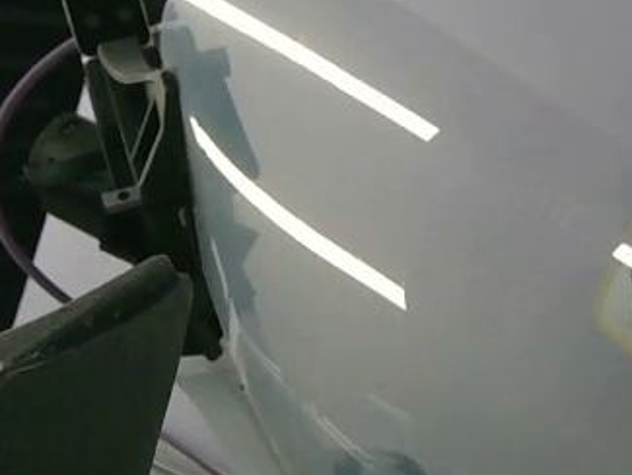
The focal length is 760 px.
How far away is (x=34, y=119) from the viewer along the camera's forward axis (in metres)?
2.75

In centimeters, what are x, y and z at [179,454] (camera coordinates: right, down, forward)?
(-16.3, 26.4, 100.5)

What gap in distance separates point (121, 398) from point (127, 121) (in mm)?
306

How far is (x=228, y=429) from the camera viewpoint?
1.912ft

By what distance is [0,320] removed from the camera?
3.25m

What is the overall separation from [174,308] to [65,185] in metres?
0.38

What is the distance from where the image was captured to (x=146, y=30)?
0.46 metres

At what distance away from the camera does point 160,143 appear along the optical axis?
37.2 cm

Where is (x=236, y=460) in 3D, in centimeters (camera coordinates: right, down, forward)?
(-5.6, 16.3, 59.6)

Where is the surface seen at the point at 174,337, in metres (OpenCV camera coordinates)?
(-0.026, 0.018, 0.149)

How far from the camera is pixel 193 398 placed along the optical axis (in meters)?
0.57

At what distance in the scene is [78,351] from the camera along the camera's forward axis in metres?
0.11

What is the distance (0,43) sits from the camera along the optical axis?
2.55 metres

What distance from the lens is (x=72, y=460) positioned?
0.368ft
